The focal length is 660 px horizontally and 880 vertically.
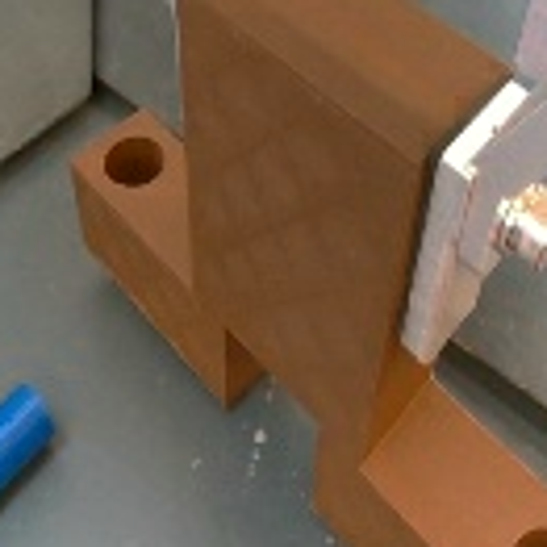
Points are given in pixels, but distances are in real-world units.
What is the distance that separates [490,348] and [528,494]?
0.046 meters

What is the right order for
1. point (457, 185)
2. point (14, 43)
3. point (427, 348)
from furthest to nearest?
point (14, 43) → point (427, 348) → point (457, 185)

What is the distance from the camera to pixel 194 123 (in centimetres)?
15.6

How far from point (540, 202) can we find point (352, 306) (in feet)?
0.142

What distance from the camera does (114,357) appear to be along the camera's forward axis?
0.216 m

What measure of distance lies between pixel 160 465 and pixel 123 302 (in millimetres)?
54

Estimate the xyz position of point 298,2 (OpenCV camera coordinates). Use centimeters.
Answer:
(0.5, -4.1, 13.7)

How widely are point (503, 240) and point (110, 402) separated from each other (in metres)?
0.135

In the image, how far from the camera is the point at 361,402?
0.498 feet

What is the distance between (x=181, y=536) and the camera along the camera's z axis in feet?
0.592

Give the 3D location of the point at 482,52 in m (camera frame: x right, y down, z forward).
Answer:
(0.041, -0.032, 0.129)

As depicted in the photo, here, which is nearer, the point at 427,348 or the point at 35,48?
the point at 427,348

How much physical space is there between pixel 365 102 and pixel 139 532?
4.45 inches

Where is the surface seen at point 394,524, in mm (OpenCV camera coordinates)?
(31, 48, 162)

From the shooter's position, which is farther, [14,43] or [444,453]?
[14,43]

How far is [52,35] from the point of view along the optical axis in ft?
0.905

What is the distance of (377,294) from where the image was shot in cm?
13.2

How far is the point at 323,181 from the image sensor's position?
13.0 centimetres

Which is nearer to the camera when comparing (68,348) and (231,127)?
(231,127)

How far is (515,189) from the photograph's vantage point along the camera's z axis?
0.106m

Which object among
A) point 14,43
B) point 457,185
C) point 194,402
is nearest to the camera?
point 457,185

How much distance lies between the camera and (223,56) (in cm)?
13.8

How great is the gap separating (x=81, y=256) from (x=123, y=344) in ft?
0.122
